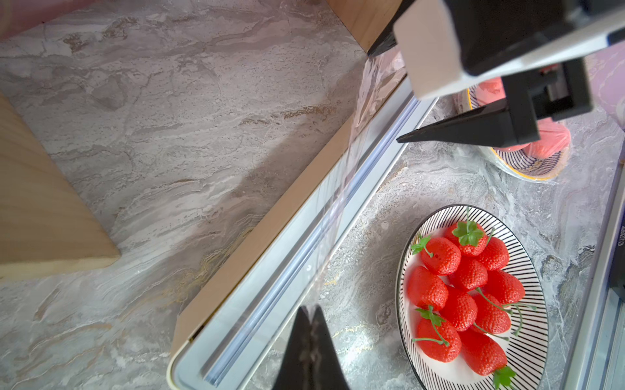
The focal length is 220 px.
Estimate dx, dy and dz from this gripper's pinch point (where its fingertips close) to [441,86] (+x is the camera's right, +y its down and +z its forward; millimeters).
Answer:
(44, -84, -21)

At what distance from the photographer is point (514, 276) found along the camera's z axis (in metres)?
0.275

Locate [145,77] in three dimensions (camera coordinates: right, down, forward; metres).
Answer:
(-0.175, -0.114, 0.233)

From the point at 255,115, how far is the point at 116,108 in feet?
0.446

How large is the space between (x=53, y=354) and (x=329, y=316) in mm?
227

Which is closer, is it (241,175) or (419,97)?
(419,97)

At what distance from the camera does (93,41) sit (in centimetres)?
22.7

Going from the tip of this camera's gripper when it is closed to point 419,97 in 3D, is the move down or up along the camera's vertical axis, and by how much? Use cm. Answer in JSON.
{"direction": "up", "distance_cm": 8.4}

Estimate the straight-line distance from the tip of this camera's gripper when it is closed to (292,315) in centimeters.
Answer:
6.8

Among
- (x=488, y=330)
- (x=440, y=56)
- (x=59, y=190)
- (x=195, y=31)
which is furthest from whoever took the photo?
(x=195, y=31)

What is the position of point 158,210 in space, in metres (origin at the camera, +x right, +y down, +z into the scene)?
(-0.145, 0.017, 0.209)

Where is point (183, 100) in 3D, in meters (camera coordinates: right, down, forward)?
(-0.138, -0.093, 0.239)

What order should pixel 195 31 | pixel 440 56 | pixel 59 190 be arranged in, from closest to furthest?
pixel 440 56 < pixel 59 190 < pixel 195 31

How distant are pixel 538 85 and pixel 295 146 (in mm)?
202

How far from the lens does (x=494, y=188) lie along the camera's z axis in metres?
0.336

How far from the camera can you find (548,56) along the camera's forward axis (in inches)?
2.40

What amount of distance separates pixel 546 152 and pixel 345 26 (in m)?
0.350

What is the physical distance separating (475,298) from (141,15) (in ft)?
1.582

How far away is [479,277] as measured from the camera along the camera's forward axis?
0.237 m

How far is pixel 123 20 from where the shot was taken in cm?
24.0

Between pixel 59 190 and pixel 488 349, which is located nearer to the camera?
pixel 59 190

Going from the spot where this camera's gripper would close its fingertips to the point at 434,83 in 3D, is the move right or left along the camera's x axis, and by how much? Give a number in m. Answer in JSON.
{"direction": "right", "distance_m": 0.043}

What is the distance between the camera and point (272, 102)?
0.267 m

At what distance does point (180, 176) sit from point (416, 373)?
0.286 m

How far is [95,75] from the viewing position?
22.1cm

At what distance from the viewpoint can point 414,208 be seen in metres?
0.288

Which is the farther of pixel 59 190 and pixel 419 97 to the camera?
pixel 59 190
